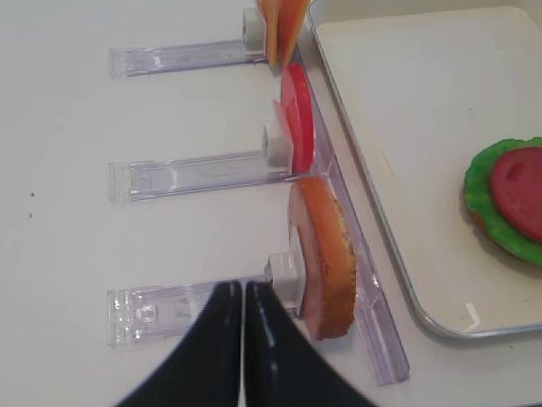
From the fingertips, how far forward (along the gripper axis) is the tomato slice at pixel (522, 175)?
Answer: 16.0 centimeters.
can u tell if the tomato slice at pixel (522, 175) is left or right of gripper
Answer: Right.
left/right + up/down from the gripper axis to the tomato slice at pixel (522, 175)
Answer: Right: 16.4 centimeters and down: 2.6 centimeters.
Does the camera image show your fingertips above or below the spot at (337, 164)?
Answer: Below.
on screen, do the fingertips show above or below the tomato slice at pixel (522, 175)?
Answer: Below.
